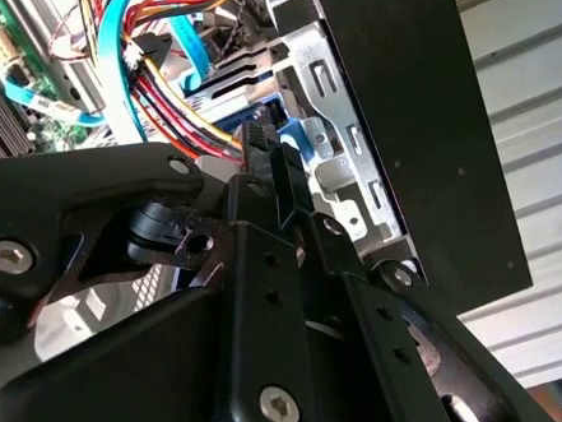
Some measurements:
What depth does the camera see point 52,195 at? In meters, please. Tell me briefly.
In camera coordinates, point 52,195 has a depth of 0.084m.

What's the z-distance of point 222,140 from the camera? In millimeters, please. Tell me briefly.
From where the picture was taken, point 222,140 is about 171mm away.

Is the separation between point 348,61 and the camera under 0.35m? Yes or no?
yes

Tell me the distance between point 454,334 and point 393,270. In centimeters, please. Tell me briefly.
The Euclidean distance from point 454,334 to point 393,270 measures 2.0cm.

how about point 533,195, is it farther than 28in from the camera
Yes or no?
no

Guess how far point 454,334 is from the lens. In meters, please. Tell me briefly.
Point 454,334 appears at a camera distance of 0.114m.

